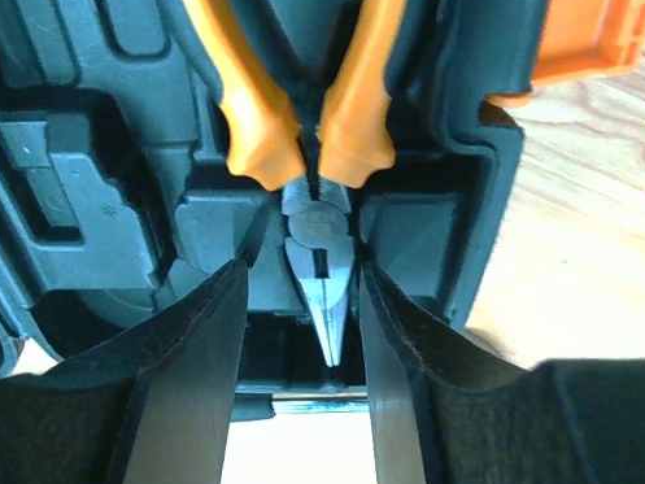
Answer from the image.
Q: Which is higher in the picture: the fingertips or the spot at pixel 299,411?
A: the fingertips
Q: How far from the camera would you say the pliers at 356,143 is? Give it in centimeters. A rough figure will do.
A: 12
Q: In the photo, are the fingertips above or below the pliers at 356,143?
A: below
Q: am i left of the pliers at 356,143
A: yep
